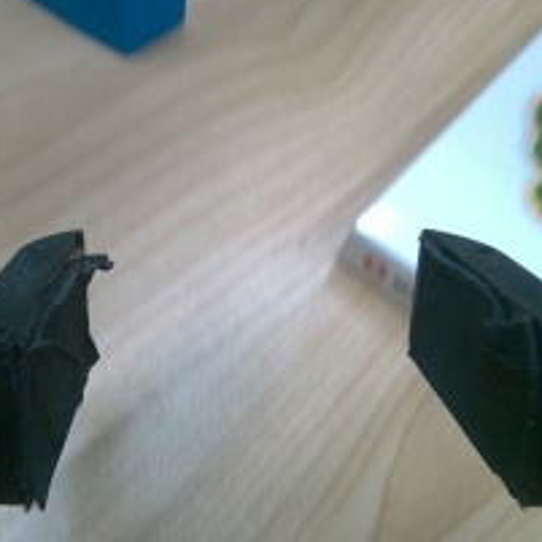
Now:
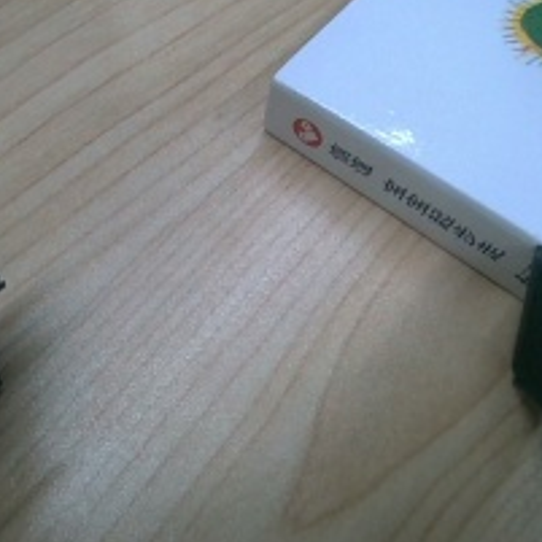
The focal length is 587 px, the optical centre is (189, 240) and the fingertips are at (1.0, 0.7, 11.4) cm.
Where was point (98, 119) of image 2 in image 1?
[210, 241]
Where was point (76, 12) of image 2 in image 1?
[186, 143]
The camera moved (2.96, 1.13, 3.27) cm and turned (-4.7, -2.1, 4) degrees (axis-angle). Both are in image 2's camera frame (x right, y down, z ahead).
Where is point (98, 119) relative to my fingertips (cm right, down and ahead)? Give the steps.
Same point in image 1: (210, 241)
Lens distortion: small
Without the rotation = (210, 241) rotated by (4.7, 2.1, -4) degrees = (230, 191)
Parallax in x = 230 - 98 = 132 px
Pixels from centre = 230 - 189 = 41 px
Depth = (focal length × move right - pixels from centre × move ahead) / parallax = (587 × 2.96 - 41 × 3.27) / 132 = (1737.52 - 134.07) / 132 = 1603.45 / 132 = 12.1 cm
Right of the camera = (x - centre x) × depth / focal length = (98 - 189) × 12.1 / 587 = -1.9 cm
Down from the camera = (y - centre y) × depth / focal length = (119 - 240) × 12.1 / 587 = -2.5 cm
From the fingertips = (right, down, depth) - fingertips = (-1.9, -2.5, 12.1) - (1.0, 0.7, 11.4) = (-2.9, -3.2, 0.7) cm
If I closed now, would that point be between the fingertips? no
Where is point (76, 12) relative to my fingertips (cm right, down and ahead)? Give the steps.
Same point in image 1: (186, 143)
Lens distortion: small
Without the rotation = (186, 143) rotated by (4.7, 2.1, -4) degrees = (199, 92)
Parallax in x = 199 - 76 = 123 px
Pixels from centre = 199 - 189 = 10 px
Depth = (focal length × move right - pixels from centre × move ahead) / parallax = (587 × 2.96 - 10 × 3.27) / 123 = (1737.52 - 32.7) / 123 = 1704.82 / 123 = 13.9 cm
Right of the camera = (x - centre x) × depth / focal length = (76 - 189) × 13.9 / 587 = -2.7 cm
Down from the camera = (y - centre y) × depth / focal length = (12 - 240) × 13.9 / 587 = -5.4 cm
From the fingertips = (right, down, depth) - fingertips = (-2.7, -5.4, 13.9) - (1.0, 0.7, 11.4) = (-3.7, -6.1, 2.5) cm
If I closed now, would that point be between the fingertips? no
